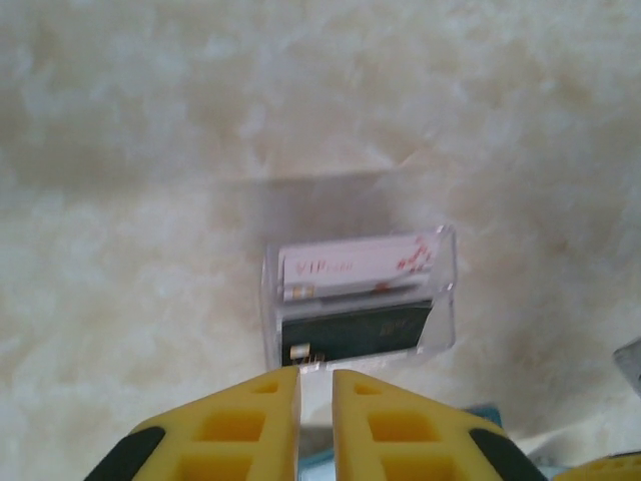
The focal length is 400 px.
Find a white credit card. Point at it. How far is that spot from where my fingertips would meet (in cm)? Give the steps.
Where the fingertips would meet: at (317, 387), depth ≈ 9.4 cm
White credit card: at (373, 265), depth ≈ 21.3 cm
Ahead = object depth - fingertip depth = 21.3 - 9.4 = 11.9 cm
Right of the fingertips ≈ 3.1 cm
Down from the fingertips ≈ -2.3 cm
Straight-line distance = sqrt(ahead^2 + right^2 + down^2) = sqrt(11.9^2 + 3.1^2 + (-2.3)^2) = 12.5 cm
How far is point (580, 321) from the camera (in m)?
0.291
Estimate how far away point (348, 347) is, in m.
0.231
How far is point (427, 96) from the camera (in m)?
0.292
